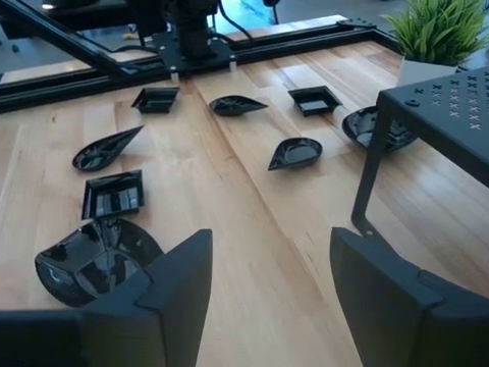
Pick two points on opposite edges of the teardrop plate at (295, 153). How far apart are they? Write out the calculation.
Actual size ≈ 6.1 cm
Edge pixels: (273, 155), (322, 149)
Size in pixels = √((322 - 273)² + (155 - 149)²) = 49 px
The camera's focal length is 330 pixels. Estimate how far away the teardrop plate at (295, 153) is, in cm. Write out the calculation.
Distance from the camera = focal length · actual size / size in pixels = 330 · 6.1 / 49 = 41.1 cm
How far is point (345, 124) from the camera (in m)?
0.406
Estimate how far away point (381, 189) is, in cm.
35.3
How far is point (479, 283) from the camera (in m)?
0.266
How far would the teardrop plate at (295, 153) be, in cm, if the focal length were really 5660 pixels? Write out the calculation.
Distance from the camera = focal length · actual size / size in pixels = 5660 · 6.1 / 49 = 704.6 cm
